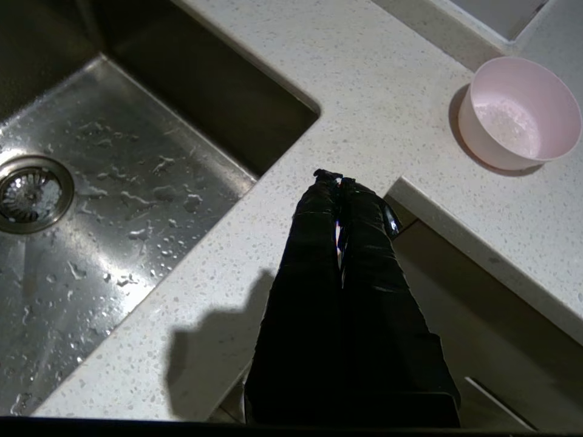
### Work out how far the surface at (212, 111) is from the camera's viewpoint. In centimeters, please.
56.0 centimeters.

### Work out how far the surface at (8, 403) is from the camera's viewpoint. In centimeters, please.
47.5 centimeters.

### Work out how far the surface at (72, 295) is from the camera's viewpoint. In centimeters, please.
52.6 centimeters.

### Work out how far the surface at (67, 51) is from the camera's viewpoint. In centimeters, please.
58.6 centimeters.

